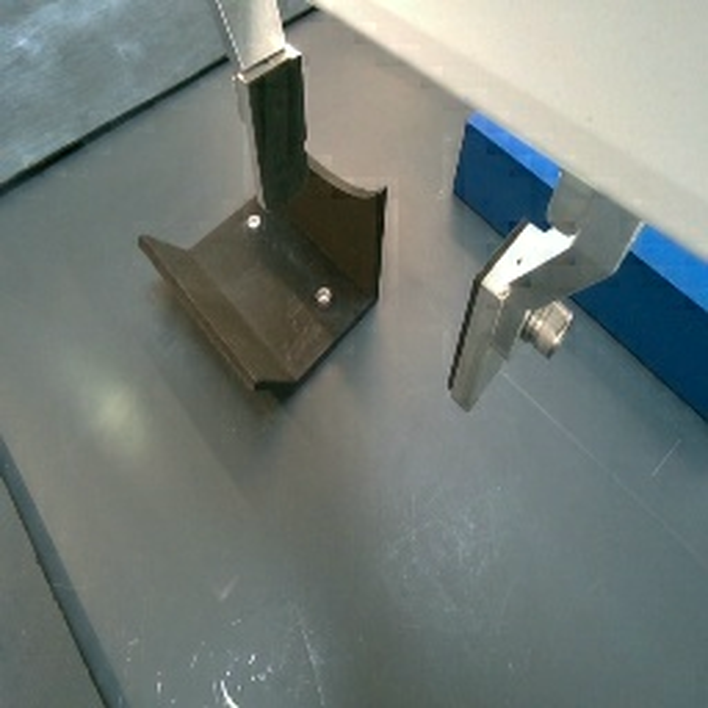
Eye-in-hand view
Tell me whether pixel (441, 189) is closer to the camera than pixel (106, 413).
A) Yes
B) No
B

Tell me whether pixel (228, 95) is closer to the camera than pixel (421, 568).
A) Yes
B) No
B

Tell me whether pixel (615, 145) is closer to the camera than the fixture near (277, 277).
A) No
B) Yes
B

What depth does the camera see pixel (701, 452) at?
A) 25.6 cm
B) 9.9 cm
C) 6.2 cm
D) 16.0 cm
A

What's the distance from my viewpoint to pixel (532, 170)?
A) 29.0 cm
B) 14.5 cm
A

In the actual world, the fixture near (277, 277) is how far from pixel (106, 413)?
A) 25.3 cm
B) 50.5 cm
C) 6.4 cm
D) 12.7 cm
D

I want to know how far pixel (615, 145) is from pixel (701, 452).
A) 4.0 cm
B) 26.8 cm
C) 14.2 cm
D) 7.5 cm
B

